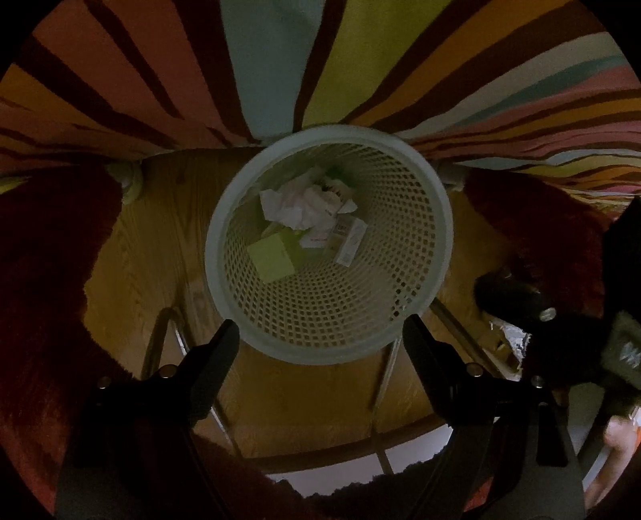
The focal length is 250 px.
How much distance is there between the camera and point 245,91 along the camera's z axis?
0.092 m

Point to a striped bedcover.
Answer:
(160, 72)

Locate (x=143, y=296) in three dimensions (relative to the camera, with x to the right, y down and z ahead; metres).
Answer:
(-0.346, 0.071, 0.389)

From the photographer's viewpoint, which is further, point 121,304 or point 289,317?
point 121,304

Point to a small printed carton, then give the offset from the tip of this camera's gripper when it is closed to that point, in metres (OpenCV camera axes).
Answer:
(350,240), offset (0.047, -0.066, 0.246)

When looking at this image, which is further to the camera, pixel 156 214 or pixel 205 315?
pixel 205 315

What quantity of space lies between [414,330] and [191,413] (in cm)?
9.3

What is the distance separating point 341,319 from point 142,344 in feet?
1.460

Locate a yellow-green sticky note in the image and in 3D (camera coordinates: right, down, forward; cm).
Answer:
(270, 256), at (-6.2, -0.5, 30.5)

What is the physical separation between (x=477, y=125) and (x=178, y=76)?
0.173 m

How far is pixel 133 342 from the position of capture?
40.7 centimetres

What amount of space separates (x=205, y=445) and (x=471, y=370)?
0.840 meters

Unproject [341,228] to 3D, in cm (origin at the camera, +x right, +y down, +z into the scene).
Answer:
(3.3, -5.0, 38.1)

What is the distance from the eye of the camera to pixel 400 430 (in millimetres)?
741

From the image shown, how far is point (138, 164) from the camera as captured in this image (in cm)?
29.0

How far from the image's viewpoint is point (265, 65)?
2.84 inches

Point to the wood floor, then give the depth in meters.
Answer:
(152, 240), 0.366 meters

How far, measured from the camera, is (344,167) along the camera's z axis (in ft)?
1.035

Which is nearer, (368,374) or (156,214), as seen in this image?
(156,214)

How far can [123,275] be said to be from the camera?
1.194 ft

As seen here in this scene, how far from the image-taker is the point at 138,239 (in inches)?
14.06
